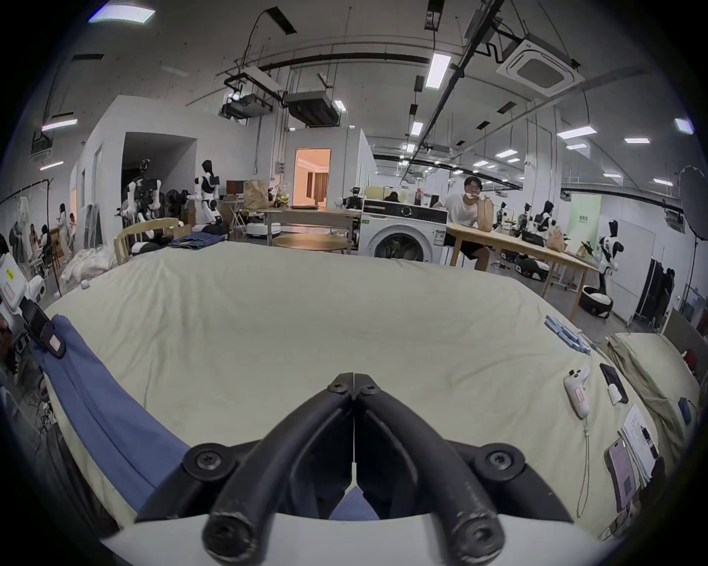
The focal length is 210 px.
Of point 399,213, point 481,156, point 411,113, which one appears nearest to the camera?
point 399,213

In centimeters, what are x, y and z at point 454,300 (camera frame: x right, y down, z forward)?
(31.8, 5.4, 61.2)

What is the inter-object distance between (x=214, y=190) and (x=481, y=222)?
4.147 metres

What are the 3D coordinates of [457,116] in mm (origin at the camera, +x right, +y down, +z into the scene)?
(3457, -5592, 4993)

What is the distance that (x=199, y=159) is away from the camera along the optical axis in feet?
11.180

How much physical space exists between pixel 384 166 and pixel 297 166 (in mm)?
3001

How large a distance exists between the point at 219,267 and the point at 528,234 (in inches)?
97.58

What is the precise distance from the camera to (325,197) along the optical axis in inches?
235.80

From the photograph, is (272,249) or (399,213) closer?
(272,249)

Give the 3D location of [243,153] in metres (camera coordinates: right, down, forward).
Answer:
(-3.130, -3.689, 4.700)

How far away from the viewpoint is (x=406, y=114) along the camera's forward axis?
16.956 ft

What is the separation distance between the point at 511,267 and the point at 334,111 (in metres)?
6.017

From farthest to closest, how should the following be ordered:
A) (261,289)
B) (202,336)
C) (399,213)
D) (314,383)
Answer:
(399,213) → (261,289) → (202,336) → (314,383)

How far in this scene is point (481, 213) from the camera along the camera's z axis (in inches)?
62.19

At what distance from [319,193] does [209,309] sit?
6.406m

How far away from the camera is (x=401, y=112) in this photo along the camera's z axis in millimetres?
5142

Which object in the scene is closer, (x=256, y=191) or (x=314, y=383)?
(x=314, y=383)

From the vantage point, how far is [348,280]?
2.266 ft

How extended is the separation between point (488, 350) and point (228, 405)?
492mm

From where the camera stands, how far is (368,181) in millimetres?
6778

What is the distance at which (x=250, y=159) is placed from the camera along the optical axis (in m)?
4.979

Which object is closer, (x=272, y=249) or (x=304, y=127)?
(x=272, y=249)

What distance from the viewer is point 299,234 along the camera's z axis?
210.0cm
